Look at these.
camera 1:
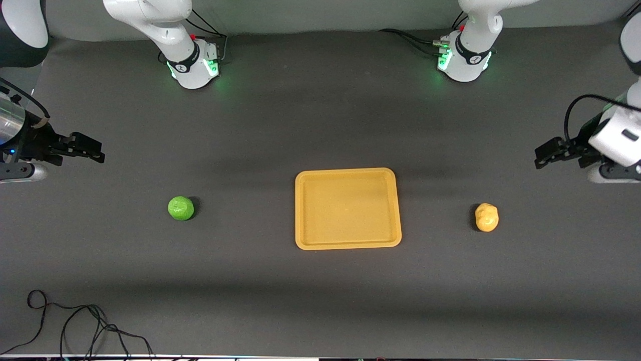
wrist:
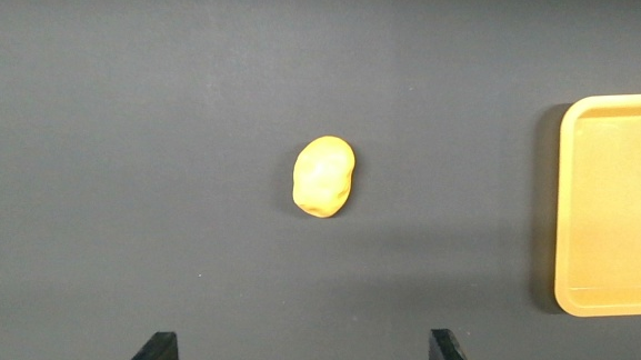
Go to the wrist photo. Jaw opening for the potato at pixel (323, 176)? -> 0.068 meters
